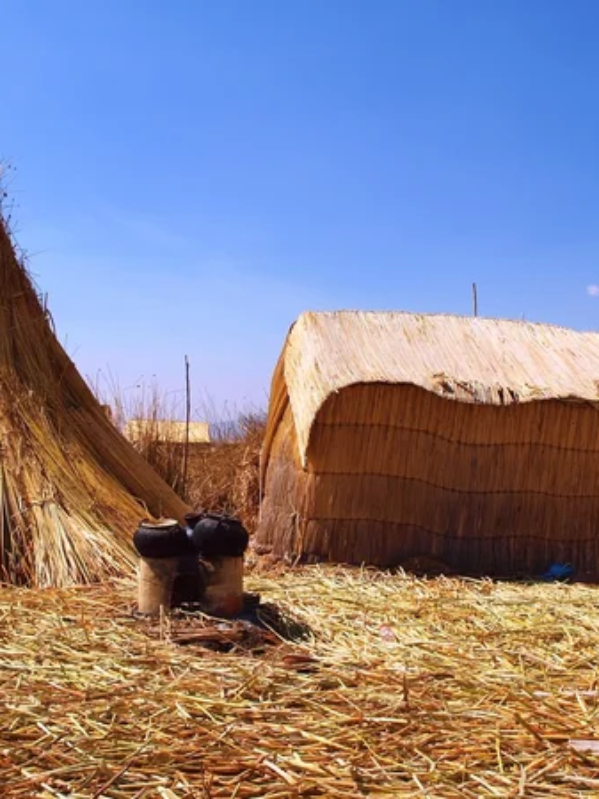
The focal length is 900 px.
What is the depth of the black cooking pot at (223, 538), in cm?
435.9
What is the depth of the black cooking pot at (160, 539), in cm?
433.6
